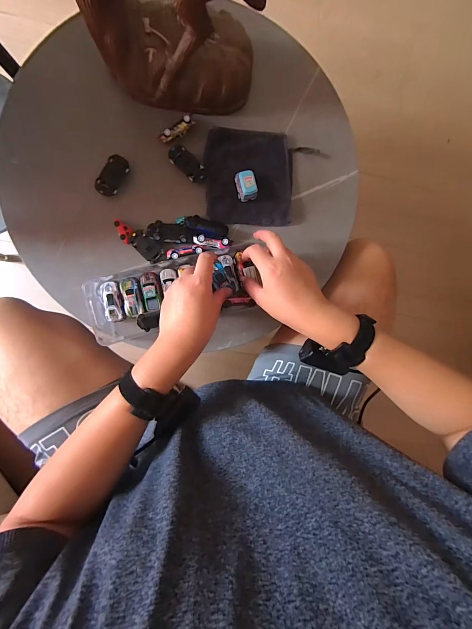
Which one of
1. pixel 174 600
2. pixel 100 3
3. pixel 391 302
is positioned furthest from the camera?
pixel 391 302

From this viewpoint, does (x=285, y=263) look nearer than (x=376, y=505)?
No

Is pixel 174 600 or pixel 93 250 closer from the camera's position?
pixel 174 600

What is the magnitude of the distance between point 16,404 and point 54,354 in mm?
86

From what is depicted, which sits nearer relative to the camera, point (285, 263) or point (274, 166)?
point (285, 263)

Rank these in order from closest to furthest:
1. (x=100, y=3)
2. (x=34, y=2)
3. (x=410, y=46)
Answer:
(x=100, y=3) → (x=34, y=2) → (x=410, y=46)

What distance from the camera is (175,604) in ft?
0.632

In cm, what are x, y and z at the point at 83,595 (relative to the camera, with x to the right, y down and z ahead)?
(-10.6, 19.5, 20.4)

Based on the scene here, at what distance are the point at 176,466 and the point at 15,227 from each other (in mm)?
439

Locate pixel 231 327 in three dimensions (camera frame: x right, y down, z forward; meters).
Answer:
(-0.008, 0.022, 0.502)

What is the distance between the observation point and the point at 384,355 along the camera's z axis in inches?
14.32

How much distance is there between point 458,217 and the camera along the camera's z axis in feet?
4.516

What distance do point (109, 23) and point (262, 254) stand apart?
33.6 centimetres

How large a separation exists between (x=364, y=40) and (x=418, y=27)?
0.495 ft

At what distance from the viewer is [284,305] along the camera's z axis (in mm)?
381

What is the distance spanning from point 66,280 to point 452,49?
1.278 metres

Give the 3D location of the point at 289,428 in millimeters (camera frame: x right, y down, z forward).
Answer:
(64, 137, 352)

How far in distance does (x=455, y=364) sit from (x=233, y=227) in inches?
61.14

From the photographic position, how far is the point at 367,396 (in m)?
0.538

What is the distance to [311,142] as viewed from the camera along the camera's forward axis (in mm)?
495

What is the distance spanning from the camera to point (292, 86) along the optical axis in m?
0.501

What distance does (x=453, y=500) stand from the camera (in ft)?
0.828

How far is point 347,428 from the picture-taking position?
1.208 feet
